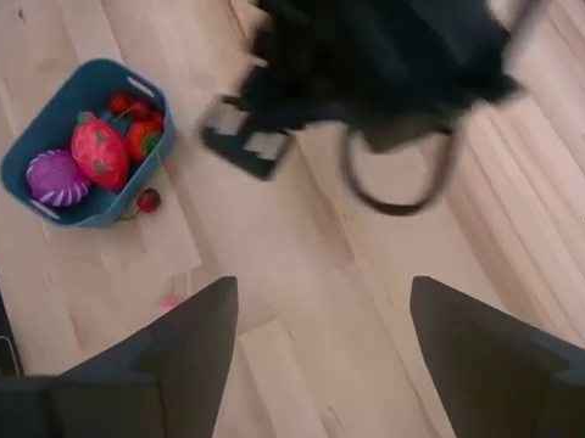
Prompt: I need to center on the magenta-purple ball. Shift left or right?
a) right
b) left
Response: b

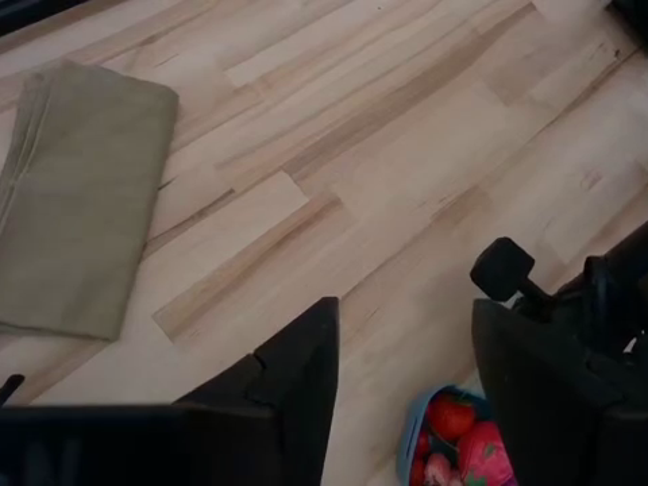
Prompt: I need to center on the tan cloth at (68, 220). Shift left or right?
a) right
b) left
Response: b

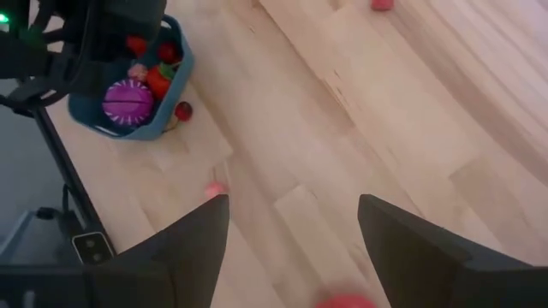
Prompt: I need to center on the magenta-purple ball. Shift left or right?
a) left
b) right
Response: a

